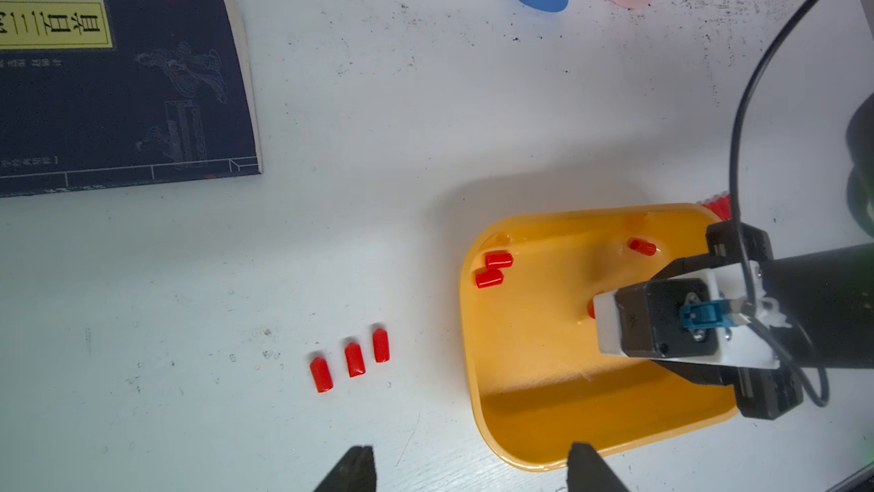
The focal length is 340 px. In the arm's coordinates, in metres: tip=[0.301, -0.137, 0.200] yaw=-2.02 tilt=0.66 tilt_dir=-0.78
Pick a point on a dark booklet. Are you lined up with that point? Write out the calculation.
Dark booklet: pixel (121, 92)
Spot straight below the gripper: (416, 369)
Offset right in the picture: about -0.209 m
Offset up in the picture: about 0.183 m
Picture right, in the arm's axes = (cos(yaw), sin(yaw)) = (cos(-2.02), sin(-2.02)) = (-0.434, -0.901)
Picture up, in the arm's axes = (-sin(yaw), cos(yaw)) = (0.901, -0.434)
Move = offset right * picture right + offset up * picture up = -0.209 * (-0.434, -0.901) + 0.183 * (0.901, -0.434) = (0.256, 0.109) m
Target = tip + move = (0.301, -0.137) + (0.256, 0.109) = (0.557, -0.028) m
Distance to move = sqrt(0.256^2 + 0.109^2) = 0.278 m
Lined up (within 0.02 m)? 0.278 >= 0.02, so no
